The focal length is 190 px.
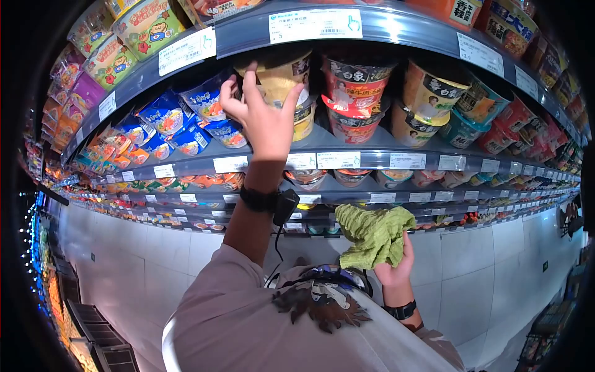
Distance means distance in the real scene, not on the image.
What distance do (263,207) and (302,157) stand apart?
15.1 centimetres

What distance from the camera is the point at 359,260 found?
1.096ft

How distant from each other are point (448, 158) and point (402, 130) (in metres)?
0.156

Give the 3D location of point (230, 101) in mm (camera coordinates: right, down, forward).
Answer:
(-110, -126, 240)

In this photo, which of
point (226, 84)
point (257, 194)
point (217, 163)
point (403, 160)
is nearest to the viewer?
point (226, 84)

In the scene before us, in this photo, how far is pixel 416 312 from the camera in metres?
0.325

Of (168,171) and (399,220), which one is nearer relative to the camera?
(399,220)

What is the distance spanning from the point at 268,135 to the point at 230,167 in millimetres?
216

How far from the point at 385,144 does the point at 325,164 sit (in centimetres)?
14.3

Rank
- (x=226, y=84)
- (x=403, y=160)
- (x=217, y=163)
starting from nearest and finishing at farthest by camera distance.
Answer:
(x=226, y=84) < (x=403, y=160) < (x=217, y=163)

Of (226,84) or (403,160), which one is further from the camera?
(403,160)

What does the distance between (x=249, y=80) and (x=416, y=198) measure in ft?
2.189

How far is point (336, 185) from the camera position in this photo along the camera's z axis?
2.180 ft

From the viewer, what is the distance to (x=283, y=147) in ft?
0.960

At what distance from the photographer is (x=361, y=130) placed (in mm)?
349

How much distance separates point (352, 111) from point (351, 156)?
0.114 meters

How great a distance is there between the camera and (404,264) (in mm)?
335

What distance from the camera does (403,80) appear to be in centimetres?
27.7

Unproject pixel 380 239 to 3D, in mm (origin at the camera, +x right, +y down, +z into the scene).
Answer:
(143, 97, 341)

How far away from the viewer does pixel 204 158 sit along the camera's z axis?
1.519 feet

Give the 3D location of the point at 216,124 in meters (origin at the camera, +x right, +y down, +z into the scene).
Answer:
(-0.182, -0.130, 0.340)

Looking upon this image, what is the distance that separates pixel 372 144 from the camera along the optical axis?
1.307 ft
